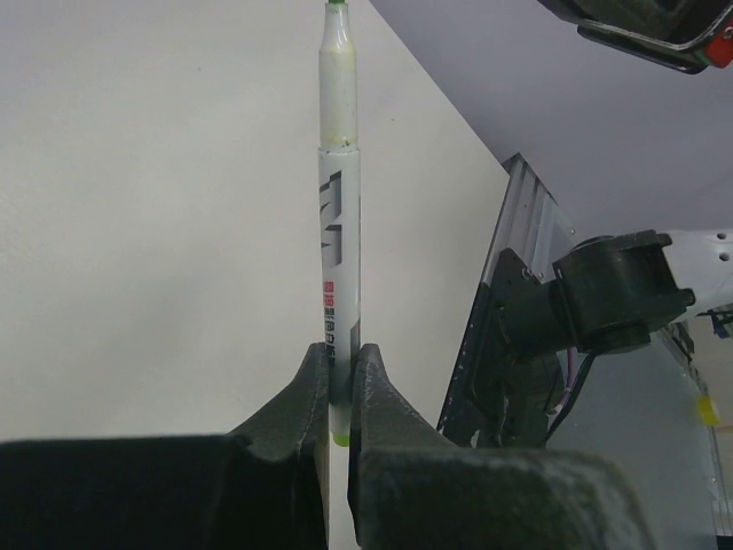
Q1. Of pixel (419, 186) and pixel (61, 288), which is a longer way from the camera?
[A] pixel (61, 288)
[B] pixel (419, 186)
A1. [B]

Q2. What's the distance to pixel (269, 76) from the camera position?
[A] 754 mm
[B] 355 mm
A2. [B]

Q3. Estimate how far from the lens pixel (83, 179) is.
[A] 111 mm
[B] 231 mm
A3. [B]

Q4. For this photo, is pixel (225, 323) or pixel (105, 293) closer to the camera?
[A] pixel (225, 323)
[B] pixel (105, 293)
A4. [B]

